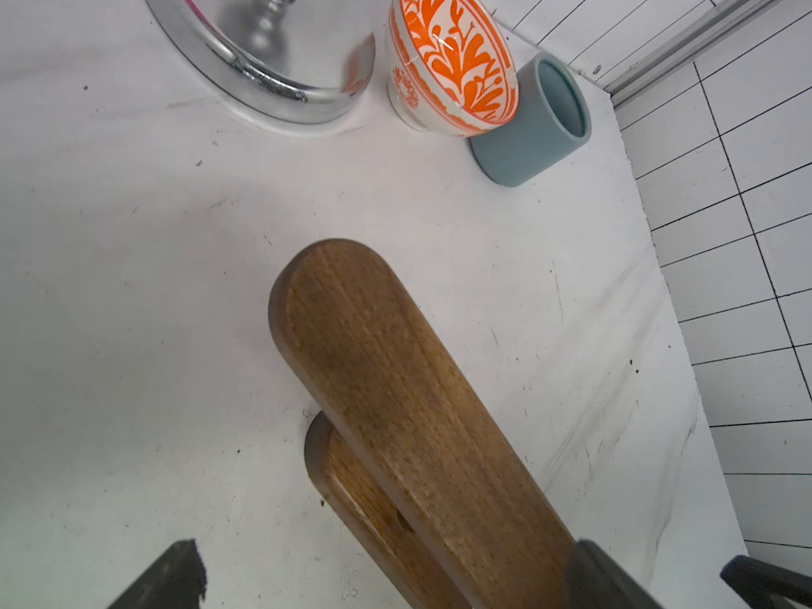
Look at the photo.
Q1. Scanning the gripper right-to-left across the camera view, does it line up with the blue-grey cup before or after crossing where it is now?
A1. before

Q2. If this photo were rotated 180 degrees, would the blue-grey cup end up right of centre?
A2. no

